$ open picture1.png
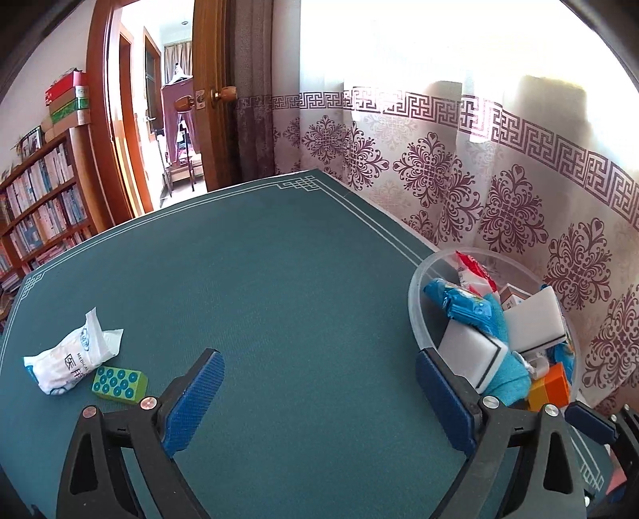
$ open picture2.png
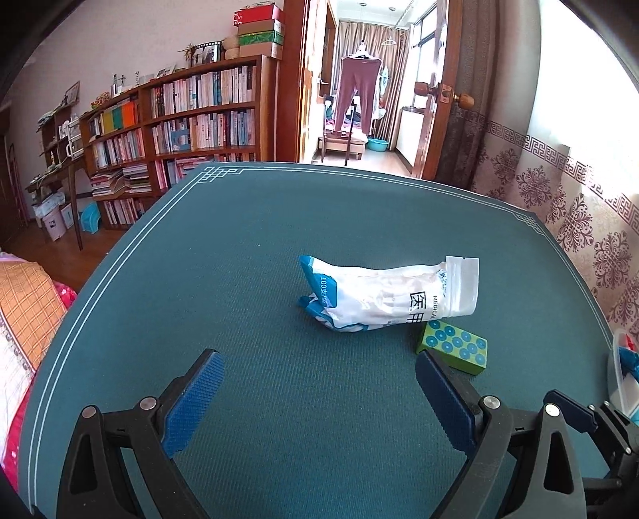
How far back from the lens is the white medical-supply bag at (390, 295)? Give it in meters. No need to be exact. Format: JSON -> {"estimate_m": 0.16}
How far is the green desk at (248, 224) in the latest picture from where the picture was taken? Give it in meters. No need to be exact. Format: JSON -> {"estimate_m": 0.28}
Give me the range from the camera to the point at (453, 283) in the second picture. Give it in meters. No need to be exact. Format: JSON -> {"estimate_m": 0.17}
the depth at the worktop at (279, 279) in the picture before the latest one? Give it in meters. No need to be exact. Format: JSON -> {"estimate_m": 0.27}
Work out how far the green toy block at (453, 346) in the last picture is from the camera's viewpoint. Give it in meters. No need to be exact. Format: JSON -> {"estimate_m": 0.16}
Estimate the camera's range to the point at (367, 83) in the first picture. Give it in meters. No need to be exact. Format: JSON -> {"estimate_m": 0.31}
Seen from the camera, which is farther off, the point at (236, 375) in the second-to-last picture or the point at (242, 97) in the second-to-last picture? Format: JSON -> {"estimate": "point at (242, 97) in the second-to-last picture"}
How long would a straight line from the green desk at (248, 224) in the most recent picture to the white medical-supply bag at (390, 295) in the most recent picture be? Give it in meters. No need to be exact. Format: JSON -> {"estimate_m": 0.19}
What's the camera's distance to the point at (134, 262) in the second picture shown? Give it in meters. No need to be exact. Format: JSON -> {"estimate_m": 0.22}
